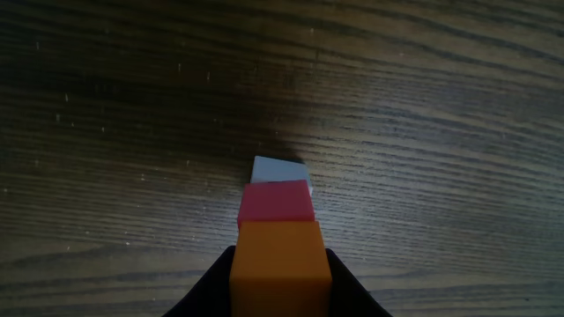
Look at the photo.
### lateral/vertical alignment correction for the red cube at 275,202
1mm left and 15mm up

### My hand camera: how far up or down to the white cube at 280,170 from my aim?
9mm up

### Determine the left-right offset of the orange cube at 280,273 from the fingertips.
2mm right

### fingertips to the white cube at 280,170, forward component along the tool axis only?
49mm

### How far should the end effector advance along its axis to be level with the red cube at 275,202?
15mm

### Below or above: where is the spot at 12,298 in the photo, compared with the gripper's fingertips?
below

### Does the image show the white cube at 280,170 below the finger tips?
no

